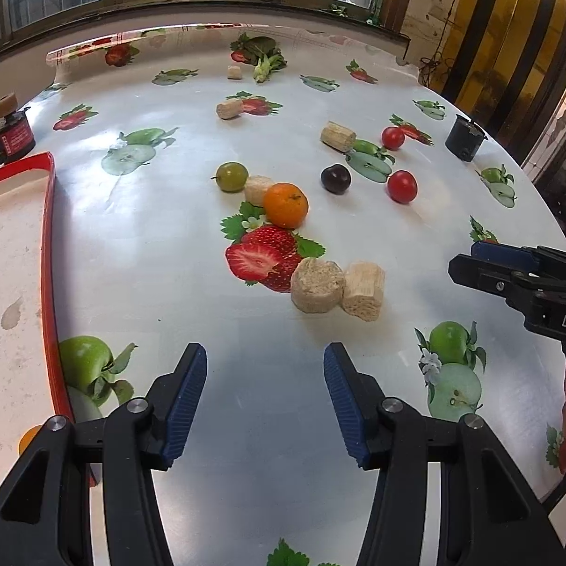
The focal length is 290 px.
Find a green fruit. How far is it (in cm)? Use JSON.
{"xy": [230, 176], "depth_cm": 22.9}
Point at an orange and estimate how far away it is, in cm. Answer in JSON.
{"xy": [285, 204], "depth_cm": 20.7}
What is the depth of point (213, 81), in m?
0.398
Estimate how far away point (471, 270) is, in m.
0.142
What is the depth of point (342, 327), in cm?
18.7
